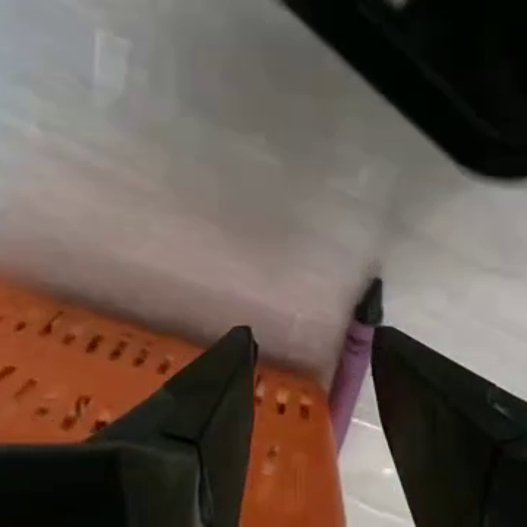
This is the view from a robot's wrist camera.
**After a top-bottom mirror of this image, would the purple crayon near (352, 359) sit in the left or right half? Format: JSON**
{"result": "right"}

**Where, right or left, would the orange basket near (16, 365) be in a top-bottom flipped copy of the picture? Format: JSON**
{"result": "left"}

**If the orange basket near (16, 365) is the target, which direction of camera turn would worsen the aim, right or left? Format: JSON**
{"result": "right"}

